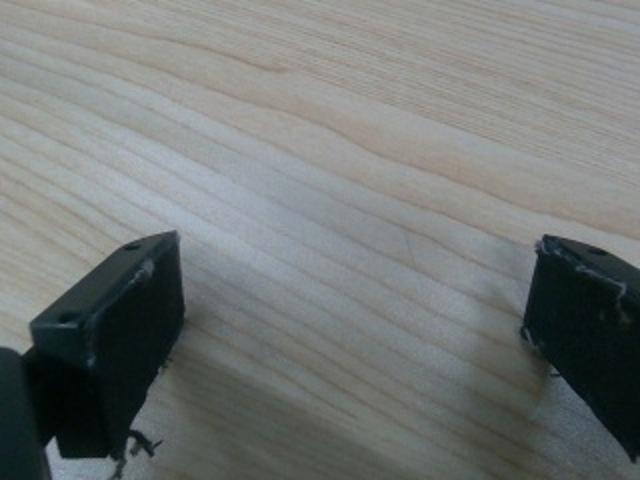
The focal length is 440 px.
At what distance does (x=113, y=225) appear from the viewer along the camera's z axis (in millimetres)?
117

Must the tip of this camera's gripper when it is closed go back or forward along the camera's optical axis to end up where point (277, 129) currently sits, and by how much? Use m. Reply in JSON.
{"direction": "forward", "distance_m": 0.022}

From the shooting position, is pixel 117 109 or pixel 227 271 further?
pixel 117 109

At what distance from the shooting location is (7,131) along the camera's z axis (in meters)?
0.130

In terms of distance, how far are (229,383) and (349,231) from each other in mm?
50

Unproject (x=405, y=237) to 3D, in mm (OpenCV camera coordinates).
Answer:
(23, -1, 120)

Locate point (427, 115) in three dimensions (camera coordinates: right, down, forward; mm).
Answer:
(34, -40, 139)

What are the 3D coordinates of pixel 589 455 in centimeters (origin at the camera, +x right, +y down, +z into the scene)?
(6.1, 4.9, 9.9)

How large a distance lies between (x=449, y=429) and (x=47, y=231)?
0.114m

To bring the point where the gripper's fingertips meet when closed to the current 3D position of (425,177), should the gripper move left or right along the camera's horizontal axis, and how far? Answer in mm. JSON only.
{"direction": "right", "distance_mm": 24}

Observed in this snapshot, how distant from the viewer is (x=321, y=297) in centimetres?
11.3

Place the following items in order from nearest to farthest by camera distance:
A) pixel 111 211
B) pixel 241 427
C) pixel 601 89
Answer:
pixel 241 427, pixel 111 211, pixel 601 89

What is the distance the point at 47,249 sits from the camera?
11.3cm

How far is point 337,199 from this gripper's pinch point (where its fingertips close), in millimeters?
22

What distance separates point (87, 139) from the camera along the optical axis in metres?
0.130

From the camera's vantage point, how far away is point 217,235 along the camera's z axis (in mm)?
118

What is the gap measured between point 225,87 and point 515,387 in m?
0.121

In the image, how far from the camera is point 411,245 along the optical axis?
0.392 ft

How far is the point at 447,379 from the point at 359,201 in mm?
52

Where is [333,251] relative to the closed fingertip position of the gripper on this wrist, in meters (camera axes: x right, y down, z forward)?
(-0.003, -0.003, 0.005)

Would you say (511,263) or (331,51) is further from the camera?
(331,51)

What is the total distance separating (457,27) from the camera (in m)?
0.157

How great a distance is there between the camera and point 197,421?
0.325 feet

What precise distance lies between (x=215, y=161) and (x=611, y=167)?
119 mm

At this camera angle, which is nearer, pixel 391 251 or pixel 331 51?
pixel 391 251

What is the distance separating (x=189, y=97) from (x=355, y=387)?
10.2 cm

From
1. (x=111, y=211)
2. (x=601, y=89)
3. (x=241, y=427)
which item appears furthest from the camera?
(x=601, y=89)
